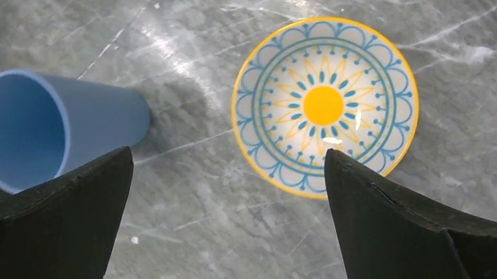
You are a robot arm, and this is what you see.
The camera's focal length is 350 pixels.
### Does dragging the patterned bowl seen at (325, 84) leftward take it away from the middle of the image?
no

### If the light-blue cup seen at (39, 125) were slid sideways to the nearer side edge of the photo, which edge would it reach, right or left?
left

